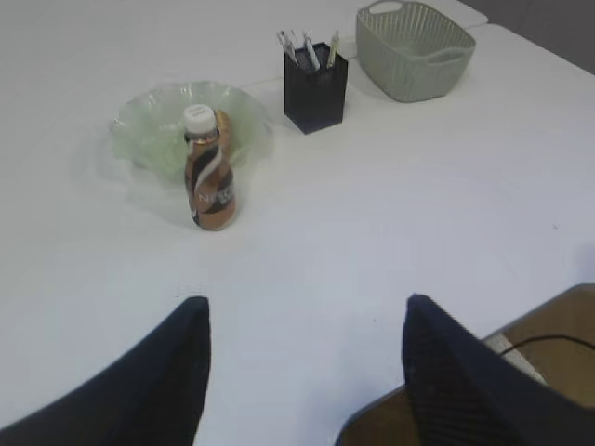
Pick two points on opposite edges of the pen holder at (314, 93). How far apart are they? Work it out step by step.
Real span ≈ 9.4 cm
Opposite edges: (284, 88), (345, 88)
Apparent span = 345 − 284 = 61 px
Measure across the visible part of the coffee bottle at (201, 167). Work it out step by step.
Real span ≈ 5.1 cm
Opposite edges: (185, 169), (230, 164)
Apparent span = √((230 − 185)² + (169 − 164)²) = 45 px
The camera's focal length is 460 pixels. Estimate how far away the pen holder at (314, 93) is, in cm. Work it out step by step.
Depth = focal length × real span ÷ apparent span = 460 × 9.4 ÷ 61 = 70.9 cm
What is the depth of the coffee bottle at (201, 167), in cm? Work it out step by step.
Depth = focal length × real span ÷ apparent span = 460 × 5.1 ÷ 45 = 52.1 cm
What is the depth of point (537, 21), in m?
1.829
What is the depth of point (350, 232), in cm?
58.5
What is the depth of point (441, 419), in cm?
9.3
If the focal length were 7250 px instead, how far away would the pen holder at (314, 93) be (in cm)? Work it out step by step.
Depth = focal length × real span ÷ apparent span = 7250 × 9.4 ÷ 61 = 1117.2 cm
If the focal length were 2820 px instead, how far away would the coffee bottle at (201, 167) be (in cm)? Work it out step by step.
Depth = focal length × real span ÷ apparent span = 2820 × 5.1 ÷ 45 = 319.6 cm
